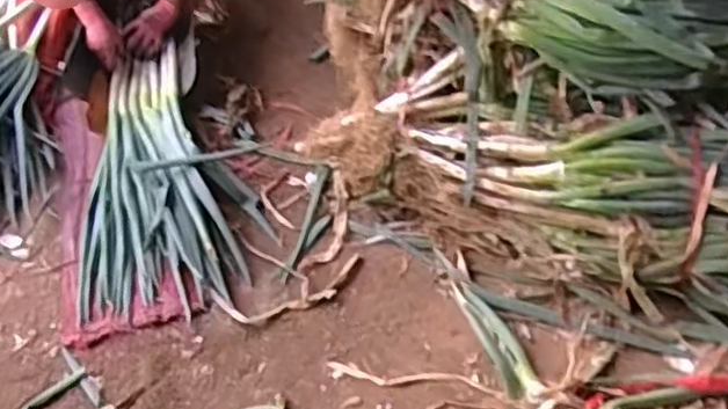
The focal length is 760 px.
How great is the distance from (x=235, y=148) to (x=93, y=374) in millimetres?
588

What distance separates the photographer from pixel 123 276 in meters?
1.539

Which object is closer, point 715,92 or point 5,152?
point 715,92

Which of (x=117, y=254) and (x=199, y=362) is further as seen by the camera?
(x=117, y=254)

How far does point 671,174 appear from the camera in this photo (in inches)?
52.10

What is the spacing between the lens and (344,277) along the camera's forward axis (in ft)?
5.010

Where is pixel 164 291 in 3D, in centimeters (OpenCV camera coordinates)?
(-40.8, 17.7, 150.8)

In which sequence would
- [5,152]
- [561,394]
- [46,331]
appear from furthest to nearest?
[5,152], [46,331], [561,394]

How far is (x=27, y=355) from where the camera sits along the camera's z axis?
4.719 ft

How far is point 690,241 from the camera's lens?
4.327 feet

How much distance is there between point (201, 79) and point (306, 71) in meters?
0.270

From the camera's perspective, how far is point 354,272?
1.533 metres

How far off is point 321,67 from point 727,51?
966 mm

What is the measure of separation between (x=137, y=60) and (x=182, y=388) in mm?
975

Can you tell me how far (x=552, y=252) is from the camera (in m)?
1.416

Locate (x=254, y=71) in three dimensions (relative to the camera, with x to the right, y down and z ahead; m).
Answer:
(-0.289, -0.349, 1.979)

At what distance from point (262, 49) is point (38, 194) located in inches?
27.06

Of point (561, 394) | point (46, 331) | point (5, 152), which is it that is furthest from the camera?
point (5, 152)

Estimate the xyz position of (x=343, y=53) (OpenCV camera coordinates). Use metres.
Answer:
(-0.046, -0.320, 1.629)

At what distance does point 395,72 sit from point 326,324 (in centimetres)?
52.5

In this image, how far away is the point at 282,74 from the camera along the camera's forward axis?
77.16 inches

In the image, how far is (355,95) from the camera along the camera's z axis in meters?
1.758
